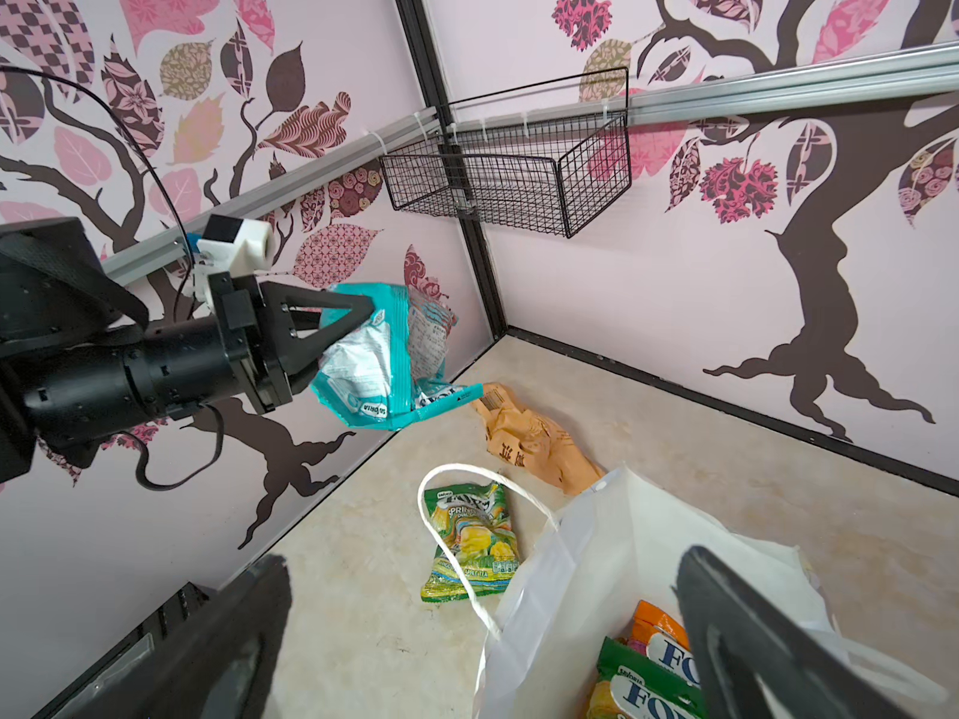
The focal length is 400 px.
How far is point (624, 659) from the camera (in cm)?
37.9
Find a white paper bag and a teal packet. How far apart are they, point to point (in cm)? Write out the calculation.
White paper bag: pixel (612, 545), depth: about 33.8 cm
Teal packet: pixel (368, 387), depth: about 28.8 cm
Offset in the image plane: about 23.1 cm
Depth offset = 33.8 - 28.8 = 5.0 cm
Total distance = sqrt(offset in the image plane^2 + depth offset^2) = sqrt(23.1^2 + 5.0^2) = 23.6 cm
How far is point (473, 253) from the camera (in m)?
0.879
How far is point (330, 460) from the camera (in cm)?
77.5
